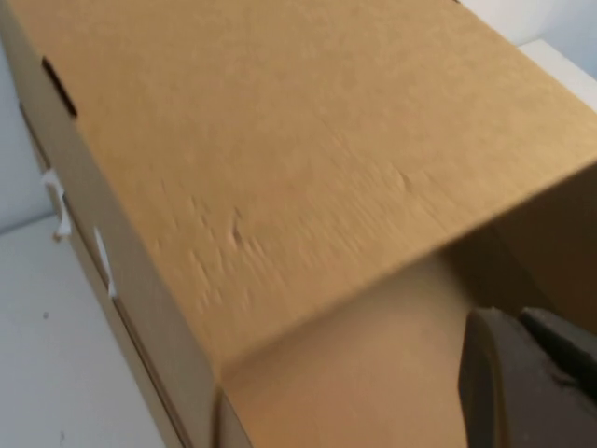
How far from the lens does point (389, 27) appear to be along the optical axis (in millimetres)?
360

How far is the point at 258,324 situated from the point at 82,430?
35.8cm

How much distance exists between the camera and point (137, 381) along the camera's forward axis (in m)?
0.52

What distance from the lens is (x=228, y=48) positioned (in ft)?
1.09

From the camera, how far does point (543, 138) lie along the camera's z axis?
0.31 metres

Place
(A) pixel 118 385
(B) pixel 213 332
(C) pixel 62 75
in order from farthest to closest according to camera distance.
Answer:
(A) pixel 118 385 → (C) pixel 62 75 → (B) pixel 213 332

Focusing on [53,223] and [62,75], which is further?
[53,223]

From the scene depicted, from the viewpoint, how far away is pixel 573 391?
0.287 ft

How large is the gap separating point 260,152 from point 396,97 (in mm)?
90

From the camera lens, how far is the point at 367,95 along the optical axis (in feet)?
1.05

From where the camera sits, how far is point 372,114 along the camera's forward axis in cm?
31.1

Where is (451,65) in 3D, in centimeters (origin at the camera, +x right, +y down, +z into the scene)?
(9.0, -9.8, 34.3)

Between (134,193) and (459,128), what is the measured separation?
0.573 feet

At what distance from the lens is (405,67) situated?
338mm

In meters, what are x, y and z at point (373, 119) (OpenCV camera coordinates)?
(0.040, -0.060, 0.309)

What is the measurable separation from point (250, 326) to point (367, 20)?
0.23 meters

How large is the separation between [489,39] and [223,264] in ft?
0.77

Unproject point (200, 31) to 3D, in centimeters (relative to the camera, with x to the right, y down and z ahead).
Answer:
(-6.0, -11.8, 34.0)

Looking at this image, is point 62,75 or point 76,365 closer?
point 62,75

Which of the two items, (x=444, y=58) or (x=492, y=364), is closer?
(x=492, y=364)

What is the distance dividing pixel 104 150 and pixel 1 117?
13.39 inches

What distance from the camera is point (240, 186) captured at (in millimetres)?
272

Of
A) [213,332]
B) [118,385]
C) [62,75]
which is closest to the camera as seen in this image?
[213,332]
